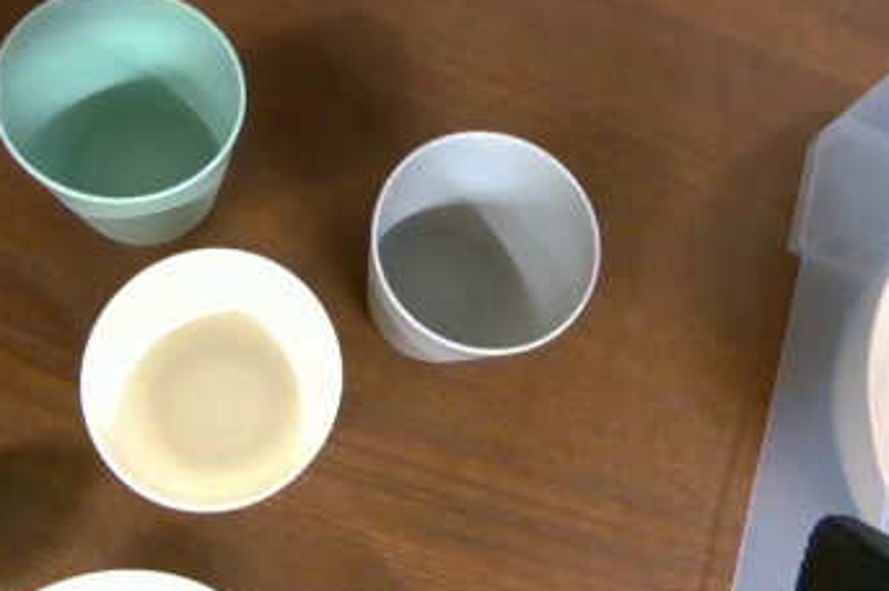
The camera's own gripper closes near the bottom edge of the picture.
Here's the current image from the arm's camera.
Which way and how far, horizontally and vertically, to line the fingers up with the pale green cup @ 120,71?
10.6 cm to the left; 0.1 cm up.

